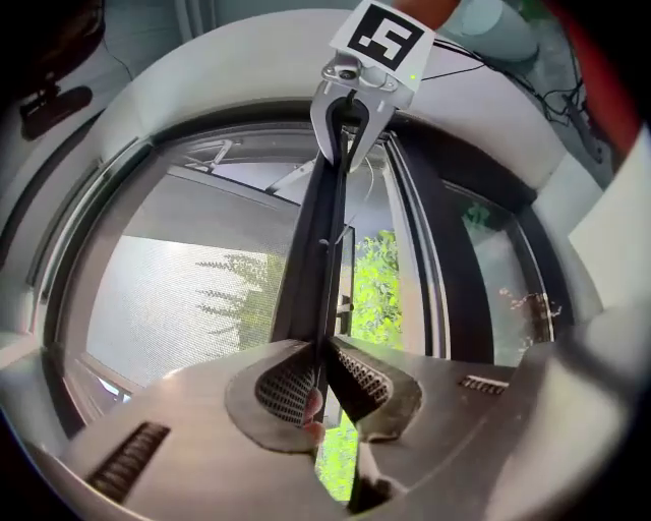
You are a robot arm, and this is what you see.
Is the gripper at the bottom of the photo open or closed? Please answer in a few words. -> It is partly open.
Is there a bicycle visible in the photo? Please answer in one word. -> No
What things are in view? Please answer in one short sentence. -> A window with dark frames, green foliage outside, a gripper's metal jaws, a black-and-white square marker, and some dark cables are in view.
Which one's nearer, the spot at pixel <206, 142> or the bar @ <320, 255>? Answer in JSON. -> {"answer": "bar @ <320, 255>"}
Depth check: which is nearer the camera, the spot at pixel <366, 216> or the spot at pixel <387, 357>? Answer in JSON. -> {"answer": "spot at pixel <387, 357>"}
